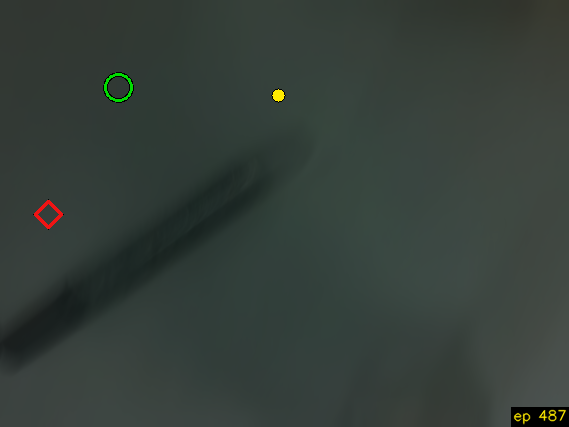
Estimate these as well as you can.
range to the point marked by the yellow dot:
185 mm
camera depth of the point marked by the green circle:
190 mm
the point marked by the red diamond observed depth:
194 mm
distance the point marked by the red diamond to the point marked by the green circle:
52 mm
